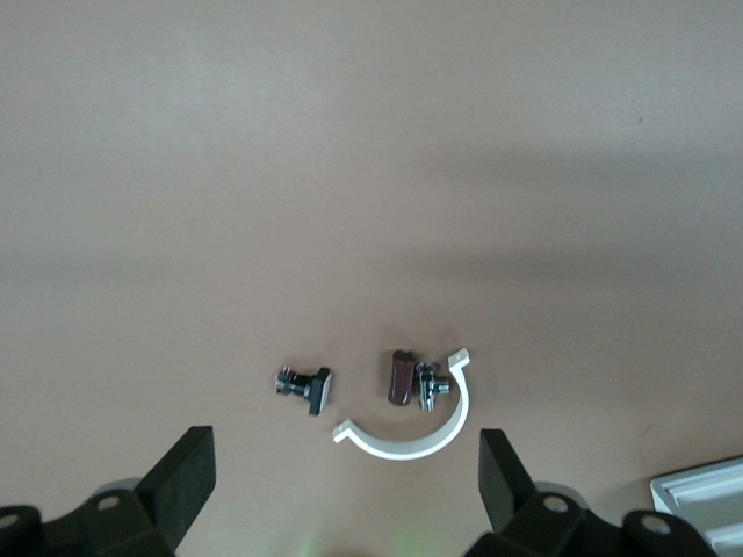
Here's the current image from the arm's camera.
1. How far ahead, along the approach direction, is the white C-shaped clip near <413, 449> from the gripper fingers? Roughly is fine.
approx. 40 cm
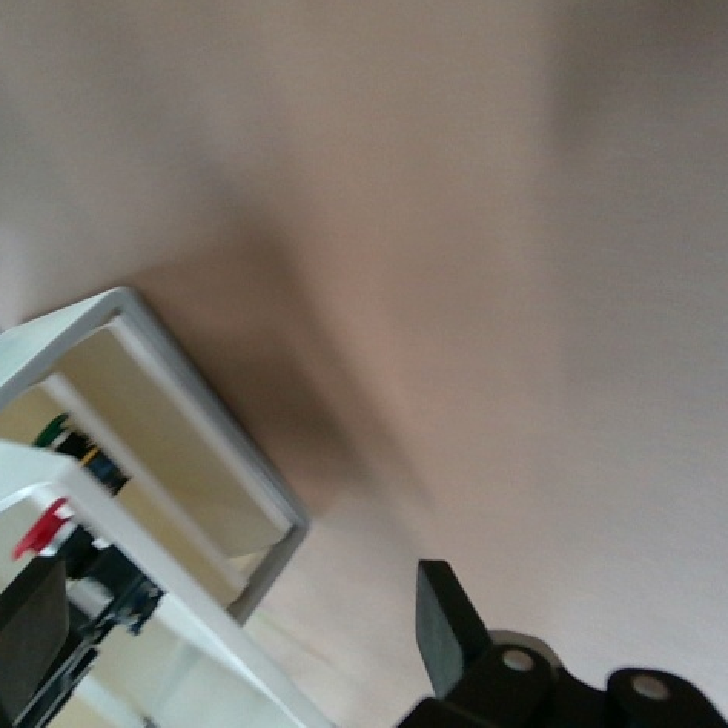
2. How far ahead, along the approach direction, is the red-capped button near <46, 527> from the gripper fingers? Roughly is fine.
approx. 14 cm
